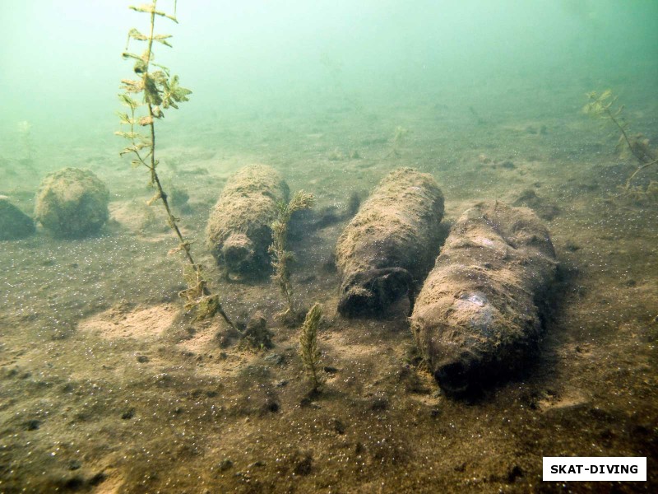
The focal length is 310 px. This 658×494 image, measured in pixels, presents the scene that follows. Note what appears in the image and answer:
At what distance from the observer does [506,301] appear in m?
4.10

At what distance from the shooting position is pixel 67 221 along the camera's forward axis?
31.3 ft

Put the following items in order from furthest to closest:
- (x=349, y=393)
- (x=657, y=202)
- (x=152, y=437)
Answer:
(x=657, y=202) > (x=349, y=393) > (x=152, y=437)

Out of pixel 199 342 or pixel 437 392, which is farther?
pixel 199 342

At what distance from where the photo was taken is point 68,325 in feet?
18.8

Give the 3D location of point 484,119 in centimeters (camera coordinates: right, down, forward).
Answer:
(1054, -860, 2072)

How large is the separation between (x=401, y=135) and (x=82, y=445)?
660 inches

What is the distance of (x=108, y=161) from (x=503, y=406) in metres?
23.6

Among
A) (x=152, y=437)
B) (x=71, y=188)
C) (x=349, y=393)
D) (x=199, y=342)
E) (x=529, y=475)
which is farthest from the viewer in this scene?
(x=71, y=188)

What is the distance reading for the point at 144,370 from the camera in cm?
449

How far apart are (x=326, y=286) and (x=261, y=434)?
360 cm

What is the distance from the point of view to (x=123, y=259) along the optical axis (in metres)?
8.29

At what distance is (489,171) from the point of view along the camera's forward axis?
12.4 metres

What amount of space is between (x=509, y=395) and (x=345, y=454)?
6.47ft

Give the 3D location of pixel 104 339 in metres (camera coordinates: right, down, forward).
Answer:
(-3.95, 1.63, 5.39)

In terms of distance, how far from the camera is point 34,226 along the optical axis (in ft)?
33.7

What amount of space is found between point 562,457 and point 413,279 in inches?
128

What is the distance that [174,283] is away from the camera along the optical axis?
283 inches

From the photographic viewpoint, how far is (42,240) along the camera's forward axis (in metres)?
9.58

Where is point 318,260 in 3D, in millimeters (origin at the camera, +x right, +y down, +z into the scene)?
(-261, 345, 7777)

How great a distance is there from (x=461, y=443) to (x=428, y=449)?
34 centimetres

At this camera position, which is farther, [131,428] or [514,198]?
[514,198]
